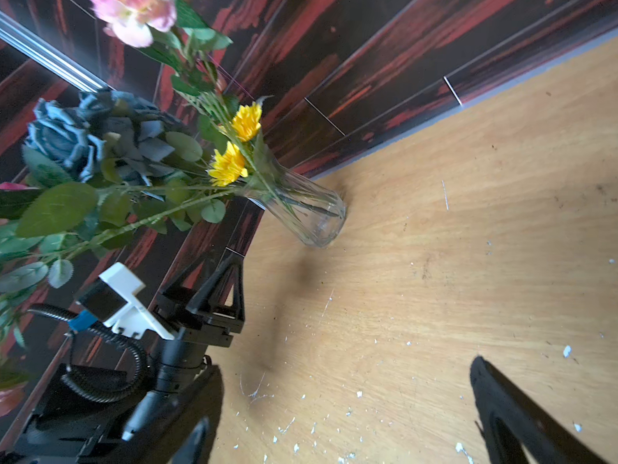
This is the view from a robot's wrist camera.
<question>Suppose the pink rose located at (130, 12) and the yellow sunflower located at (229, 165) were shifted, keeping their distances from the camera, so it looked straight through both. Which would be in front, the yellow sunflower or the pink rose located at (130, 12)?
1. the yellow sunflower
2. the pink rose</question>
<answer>2. the pink rose</answer>
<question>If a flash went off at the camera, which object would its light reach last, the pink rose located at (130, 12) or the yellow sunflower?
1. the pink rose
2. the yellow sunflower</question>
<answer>2. the yellow sunflower</answer>
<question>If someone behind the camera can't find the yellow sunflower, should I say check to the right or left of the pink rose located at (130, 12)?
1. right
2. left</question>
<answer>1. right</answer>
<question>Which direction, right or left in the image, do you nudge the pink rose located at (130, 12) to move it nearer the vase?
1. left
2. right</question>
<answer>2. right</answer>
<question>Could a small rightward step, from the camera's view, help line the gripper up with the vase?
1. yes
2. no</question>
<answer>2. no</answer>
